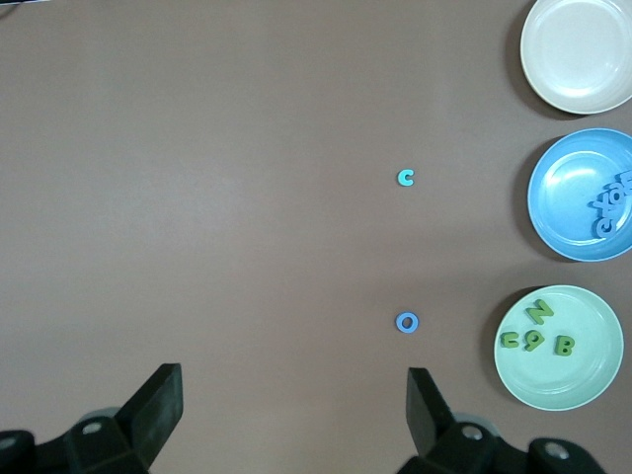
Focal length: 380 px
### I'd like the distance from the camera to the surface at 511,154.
About 58cm.

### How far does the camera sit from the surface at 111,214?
About 59cm.

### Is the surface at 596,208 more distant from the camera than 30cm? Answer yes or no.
Yes.

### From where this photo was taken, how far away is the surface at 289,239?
About 59cm.

